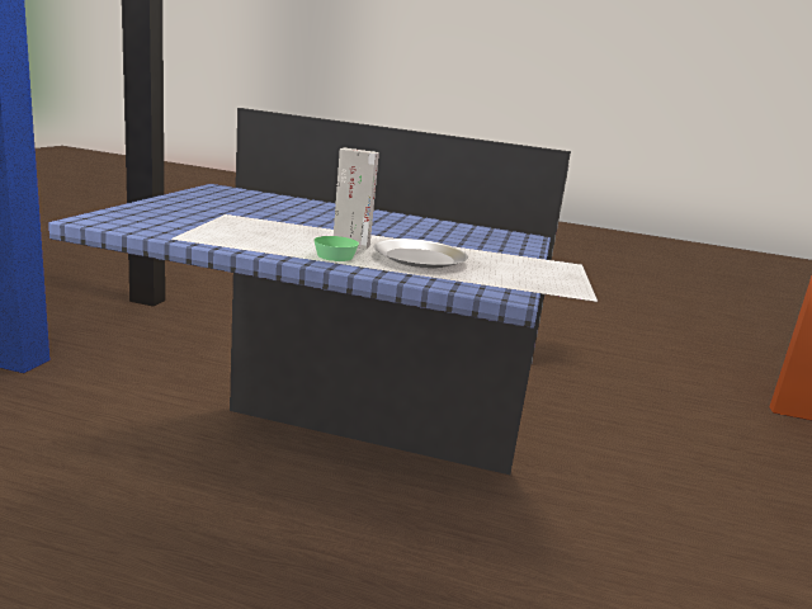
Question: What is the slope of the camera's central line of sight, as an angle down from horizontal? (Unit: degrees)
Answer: 19

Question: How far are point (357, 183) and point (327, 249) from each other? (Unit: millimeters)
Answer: 144

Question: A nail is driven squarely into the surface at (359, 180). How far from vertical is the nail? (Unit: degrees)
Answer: 90

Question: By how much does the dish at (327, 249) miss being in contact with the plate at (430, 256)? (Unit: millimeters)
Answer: 32

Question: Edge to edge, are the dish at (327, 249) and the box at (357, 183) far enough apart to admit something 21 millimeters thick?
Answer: yes

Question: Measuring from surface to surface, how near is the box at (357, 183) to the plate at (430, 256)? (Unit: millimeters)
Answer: 16

